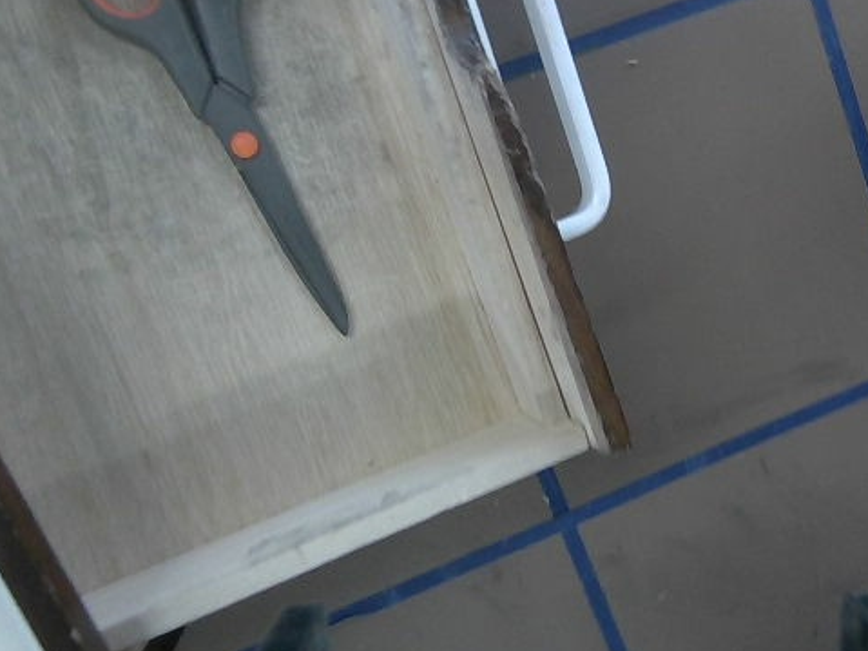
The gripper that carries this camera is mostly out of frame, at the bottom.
Query: How far above or below the gripper's pointing line does the handle at (160, 28) sit in the in-hand camera? (in cm)
Result: Up by 14.5 centimeters.
Query: In which lateral direction, left or right, does the handle at (160, 28) sit relative to the gripper?
Result: Left.
Query: For this image, determine the depth of the handle at (160, 28). (in cm)
Result: 29.7 centimeters.
